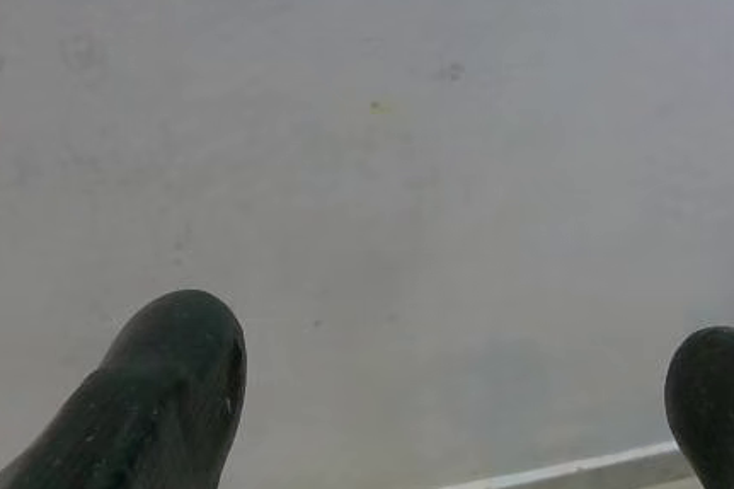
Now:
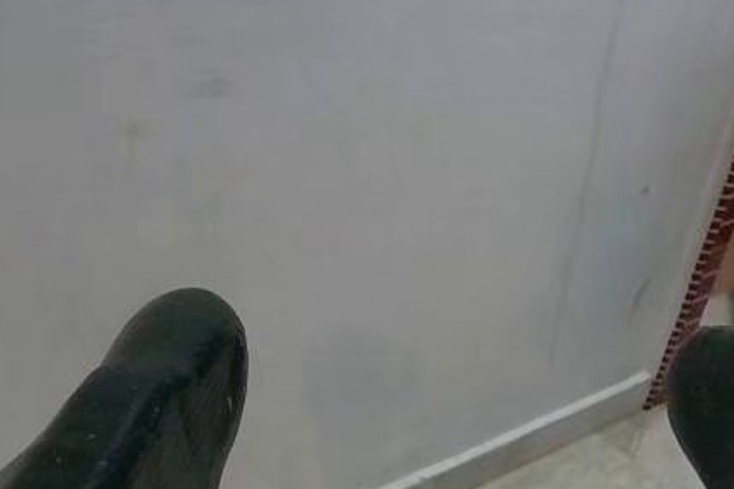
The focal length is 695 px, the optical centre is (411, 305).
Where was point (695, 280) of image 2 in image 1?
out of view
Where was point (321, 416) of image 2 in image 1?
[495, 388]
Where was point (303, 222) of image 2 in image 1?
[510, 201]
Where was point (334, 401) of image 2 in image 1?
[510, 376]
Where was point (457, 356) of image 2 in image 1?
[634, 354]
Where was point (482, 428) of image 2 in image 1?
[648, 431]
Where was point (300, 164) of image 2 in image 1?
[516, 147]
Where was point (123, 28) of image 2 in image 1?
[385, 12]
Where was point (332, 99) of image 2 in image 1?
[555, 89]
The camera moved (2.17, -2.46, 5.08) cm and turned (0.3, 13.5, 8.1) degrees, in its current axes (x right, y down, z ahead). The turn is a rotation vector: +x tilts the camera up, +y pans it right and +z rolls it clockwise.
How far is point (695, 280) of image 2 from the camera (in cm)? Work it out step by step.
Same point in image 1: out of view, so can't triangulate
Estimated depth: about 115.3 cm
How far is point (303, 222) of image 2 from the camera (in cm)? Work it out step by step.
Same point in image 1: (510, 201)
Lens distortion: small
Without the rotation = (510, 201) rotated by (-0.3, -13.5, -8.1) degrees = (331, 204)
Parallax in x = 331 - 303 = 28 px
Pixels from centre = 331 - 411 = -80 px
Depth = (focal length * move right - pixels from centre * move ahead) / parallax = (695 * 2.17 - (-80) * 5.08) / 28 = (1508.15 - (-406.4)) / 28 = 1914.55 / 28 = 68.4 cm
